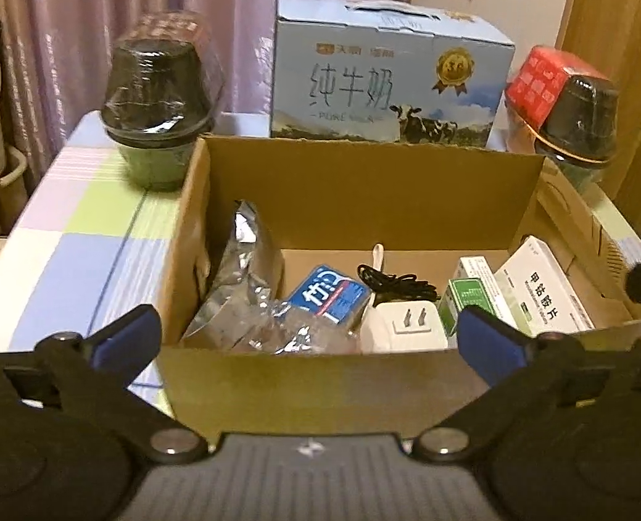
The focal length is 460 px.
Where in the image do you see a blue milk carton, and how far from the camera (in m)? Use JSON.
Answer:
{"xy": [388, 77], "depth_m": 0.467}

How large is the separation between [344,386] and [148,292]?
23.2 centimetres

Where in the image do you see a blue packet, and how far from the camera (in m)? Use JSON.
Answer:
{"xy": [329, 299], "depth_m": 0.384}

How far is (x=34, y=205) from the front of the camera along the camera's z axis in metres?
0.463

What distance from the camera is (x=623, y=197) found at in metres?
0.898

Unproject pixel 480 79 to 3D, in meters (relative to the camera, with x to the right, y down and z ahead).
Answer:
(0.186, -0.202, 0.477)

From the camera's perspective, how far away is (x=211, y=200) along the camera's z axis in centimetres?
40.9

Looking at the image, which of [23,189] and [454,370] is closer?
[454,370]

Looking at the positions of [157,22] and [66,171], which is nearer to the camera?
[157,22]

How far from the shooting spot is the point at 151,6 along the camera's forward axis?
1153 mm

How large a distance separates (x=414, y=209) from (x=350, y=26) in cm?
19.6

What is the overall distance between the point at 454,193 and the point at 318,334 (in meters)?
0.216

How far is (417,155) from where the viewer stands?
1.304ft

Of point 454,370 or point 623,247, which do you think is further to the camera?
point 623,247

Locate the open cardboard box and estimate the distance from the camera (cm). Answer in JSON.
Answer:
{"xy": [320, 389], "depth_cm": 25.4}

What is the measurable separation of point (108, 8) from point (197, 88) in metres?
1.049

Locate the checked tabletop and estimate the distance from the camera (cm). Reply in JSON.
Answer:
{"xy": [73, 237], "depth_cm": 44.0}

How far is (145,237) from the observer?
45.6cm

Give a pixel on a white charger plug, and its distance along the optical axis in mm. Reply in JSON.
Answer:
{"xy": [403, 327], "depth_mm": 373}

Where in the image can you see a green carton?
(471, 299)

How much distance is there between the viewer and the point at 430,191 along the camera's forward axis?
0.426 m

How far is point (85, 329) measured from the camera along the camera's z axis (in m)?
0.365

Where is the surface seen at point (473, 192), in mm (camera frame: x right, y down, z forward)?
(150, -64, 432)
